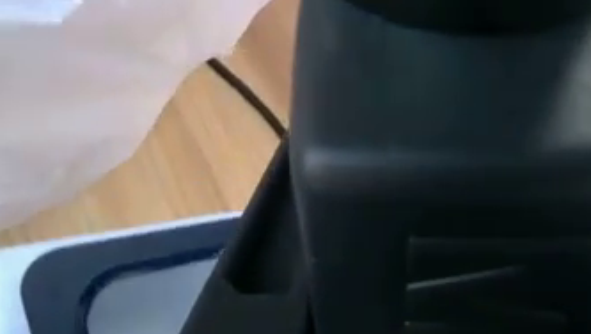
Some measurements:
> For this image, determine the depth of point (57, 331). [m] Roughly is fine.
0.14 meters
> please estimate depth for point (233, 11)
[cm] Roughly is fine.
23 centimeters
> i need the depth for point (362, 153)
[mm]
51 millimeters
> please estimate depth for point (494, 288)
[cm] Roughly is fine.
6 centimeters
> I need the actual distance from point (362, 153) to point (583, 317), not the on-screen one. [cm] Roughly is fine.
3 centimeters
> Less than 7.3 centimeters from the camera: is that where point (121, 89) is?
no
